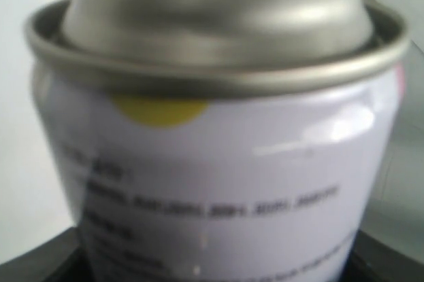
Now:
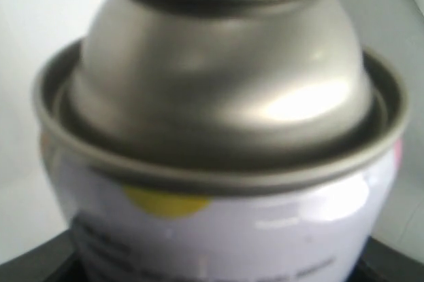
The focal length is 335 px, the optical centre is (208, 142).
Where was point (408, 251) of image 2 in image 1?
[393, 202]
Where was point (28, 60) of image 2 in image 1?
out of view
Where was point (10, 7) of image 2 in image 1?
out of view
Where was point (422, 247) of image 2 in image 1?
[404, 196]
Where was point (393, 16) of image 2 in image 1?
out of view
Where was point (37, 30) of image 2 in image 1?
out of view
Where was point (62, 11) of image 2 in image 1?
out of view
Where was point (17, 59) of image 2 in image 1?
out of view
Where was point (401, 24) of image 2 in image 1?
out of view
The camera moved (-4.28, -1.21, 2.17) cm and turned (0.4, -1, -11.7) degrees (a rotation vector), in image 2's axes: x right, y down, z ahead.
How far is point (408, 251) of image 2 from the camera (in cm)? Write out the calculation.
Match in image 1: (393, 202)
Lens distortion: small
Without the rotation = (393, 202) rotated by (-0.4, 1, 11.7) degrees = (384, 242)
Shift in x = 384 - 408 = -24 px
Pixels from centre = 384 - 208 = 176 px
Depth = (focal length * move right - pixels from centre * move ahead) / shift = (335 * (-4.28) - 176 * 2.17) / (-24) = (-1433.8 - 381.92) / (-24) = -1815.72 / (-24) = 75.7 cm
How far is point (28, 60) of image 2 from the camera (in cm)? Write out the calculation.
Match in image 1: out of view, so can't triangulate
Depth by eye ≈ 17.1 cm
